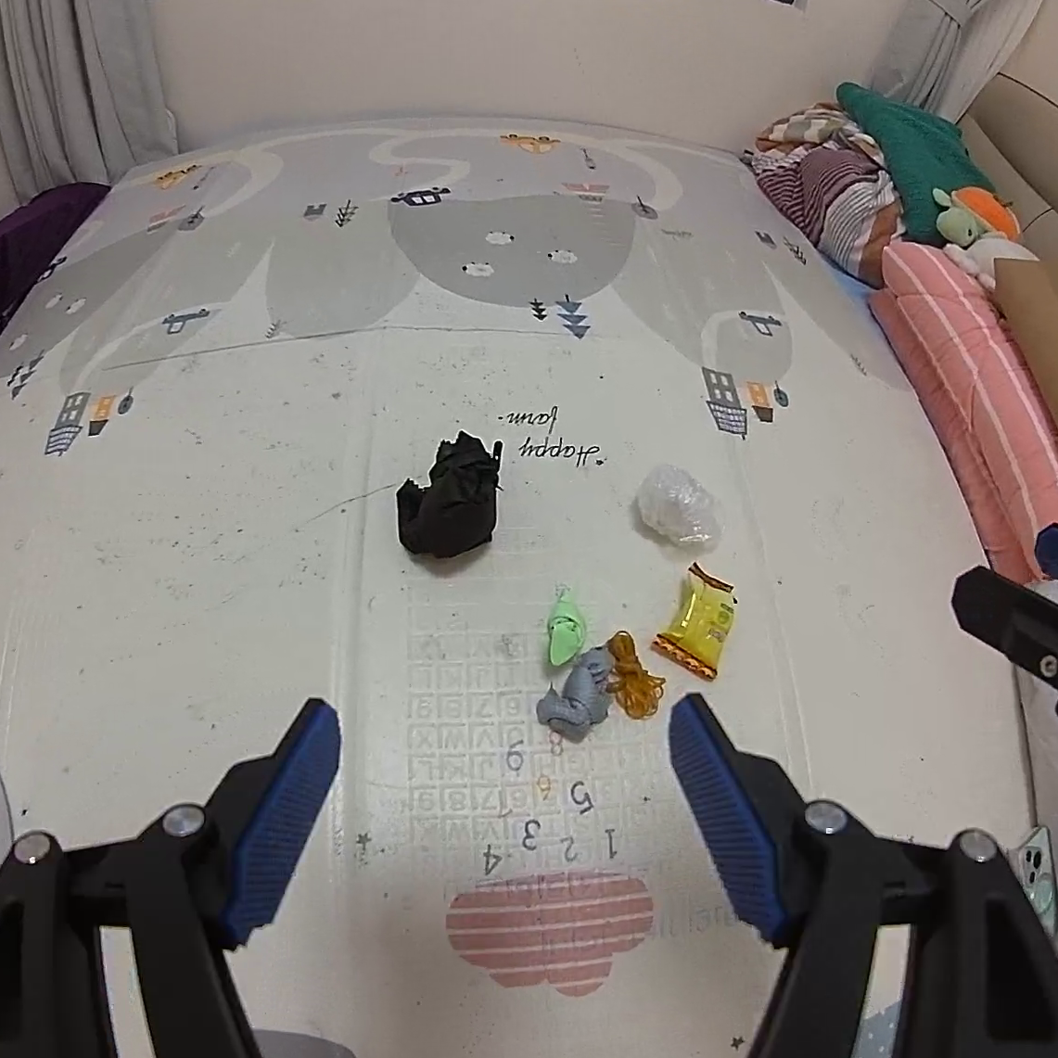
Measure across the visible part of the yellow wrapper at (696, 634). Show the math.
Real span ≈ 8.1 cm
Endpoints: (681, 665), (723, 582)
Span in the image = √((723 − 681)² + (665 − 582)²) = 93 px
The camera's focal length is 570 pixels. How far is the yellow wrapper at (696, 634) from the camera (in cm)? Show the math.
Depth = focal length × real span ÷ span in the image = 570 × 8.1 ÷ 93 = 49.6 cm
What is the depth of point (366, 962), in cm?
34.4
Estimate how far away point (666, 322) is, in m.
0.67
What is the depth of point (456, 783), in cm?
41.6
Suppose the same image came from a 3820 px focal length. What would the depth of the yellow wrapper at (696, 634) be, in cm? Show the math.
Depth = focal length × real span ÷ span in the image = 3820 × 8.1 ÷ 93 = 332.7 cm
